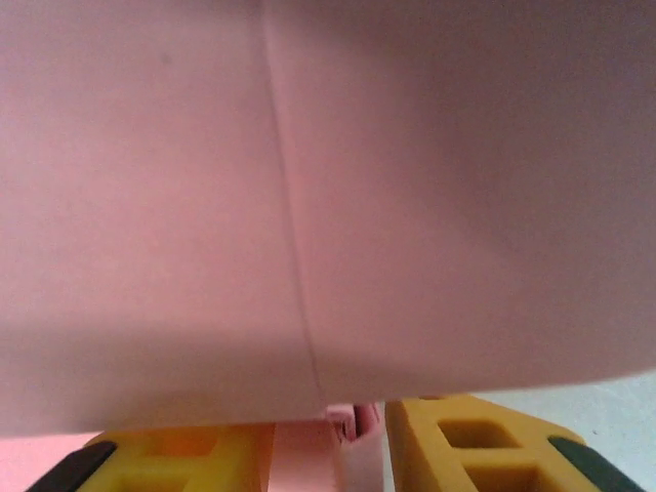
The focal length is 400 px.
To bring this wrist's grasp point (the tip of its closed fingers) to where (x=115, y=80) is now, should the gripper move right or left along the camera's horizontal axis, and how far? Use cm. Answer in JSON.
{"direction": "left", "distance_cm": 2.3}

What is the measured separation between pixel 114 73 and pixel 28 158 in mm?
13

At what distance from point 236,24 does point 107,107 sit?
1.6 cm

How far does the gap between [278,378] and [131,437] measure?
29 millimetres

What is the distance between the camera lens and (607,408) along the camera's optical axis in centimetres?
10.2

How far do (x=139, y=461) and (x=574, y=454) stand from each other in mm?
64

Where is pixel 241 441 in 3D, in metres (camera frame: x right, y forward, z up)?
(-0.013, 0.065, -0.031)

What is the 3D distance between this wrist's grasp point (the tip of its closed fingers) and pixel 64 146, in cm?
7.4

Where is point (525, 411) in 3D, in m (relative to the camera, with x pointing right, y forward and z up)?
(0.052, 0.102, -0.042)

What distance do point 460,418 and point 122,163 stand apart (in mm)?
66

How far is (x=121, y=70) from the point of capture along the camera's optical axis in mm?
42

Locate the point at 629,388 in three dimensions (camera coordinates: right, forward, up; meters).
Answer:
(0.078, 0.102, -0.036)

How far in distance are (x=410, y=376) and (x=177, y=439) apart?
0.043m

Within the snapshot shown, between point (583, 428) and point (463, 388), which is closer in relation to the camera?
point (463, 388)

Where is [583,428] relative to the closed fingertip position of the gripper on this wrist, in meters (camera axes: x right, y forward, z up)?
(0.066, 0.010, -0.012)

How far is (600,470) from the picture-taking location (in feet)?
0.179

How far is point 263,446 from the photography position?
0.078 metres

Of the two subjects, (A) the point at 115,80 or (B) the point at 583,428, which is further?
(B) the point at 583,428

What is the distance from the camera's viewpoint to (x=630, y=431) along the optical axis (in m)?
0.103

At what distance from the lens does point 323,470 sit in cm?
10.8

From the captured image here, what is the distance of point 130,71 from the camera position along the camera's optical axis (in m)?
0.042

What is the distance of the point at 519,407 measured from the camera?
102 mm

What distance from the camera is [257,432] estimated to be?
0.072 m
